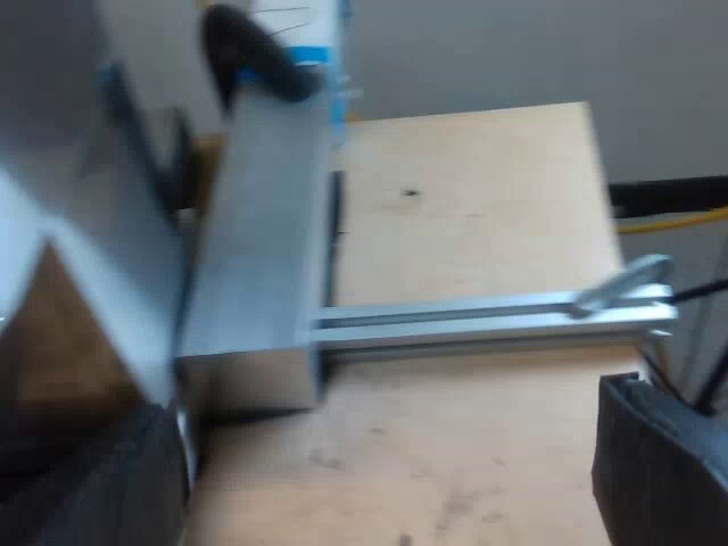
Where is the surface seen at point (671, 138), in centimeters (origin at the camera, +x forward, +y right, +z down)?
(140.8, 59.8, -29.6)

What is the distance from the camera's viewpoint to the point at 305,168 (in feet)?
1.770

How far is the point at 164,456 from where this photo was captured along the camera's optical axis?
103 millimetres

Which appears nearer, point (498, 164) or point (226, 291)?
point (226, 291)

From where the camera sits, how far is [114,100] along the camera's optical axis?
0.404m

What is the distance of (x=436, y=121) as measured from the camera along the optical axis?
0.675 metres

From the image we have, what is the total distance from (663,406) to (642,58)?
1333 mm

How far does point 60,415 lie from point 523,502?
28.3cm

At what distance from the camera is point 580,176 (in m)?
0.609

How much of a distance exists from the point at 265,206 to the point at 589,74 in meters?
0.979

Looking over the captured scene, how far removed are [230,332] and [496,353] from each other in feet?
0.624

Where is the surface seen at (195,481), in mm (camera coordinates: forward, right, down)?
(466, -119, 131)

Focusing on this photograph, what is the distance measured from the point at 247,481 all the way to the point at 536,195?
33.6cm

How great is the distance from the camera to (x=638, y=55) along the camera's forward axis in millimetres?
1268

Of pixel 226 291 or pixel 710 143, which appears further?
pixel 710 143

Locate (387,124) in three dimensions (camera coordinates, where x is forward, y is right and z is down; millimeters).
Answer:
(679, 13, -157)

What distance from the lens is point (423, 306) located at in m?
0.503

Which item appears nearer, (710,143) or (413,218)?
(413,218)

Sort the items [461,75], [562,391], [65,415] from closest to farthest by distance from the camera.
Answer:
1. [65,415]
2. [562,391]
3. [461,75]

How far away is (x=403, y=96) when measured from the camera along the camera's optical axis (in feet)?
4.404

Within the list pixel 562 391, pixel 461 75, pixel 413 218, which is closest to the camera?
pixel 562 391

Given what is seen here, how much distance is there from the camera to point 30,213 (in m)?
0.299

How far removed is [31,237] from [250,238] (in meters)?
0.208
